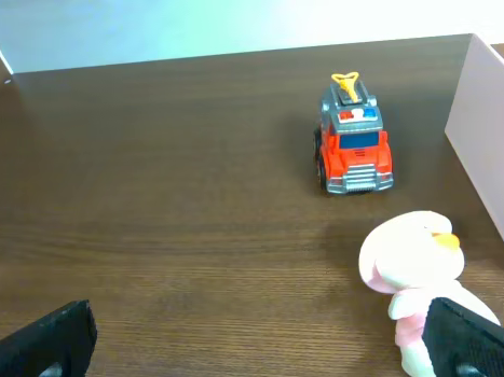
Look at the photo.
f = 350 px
### How far off is the white duck toy at column 410, row 253 from the hand's fingertips, in centimetres?
15.1 centimetres

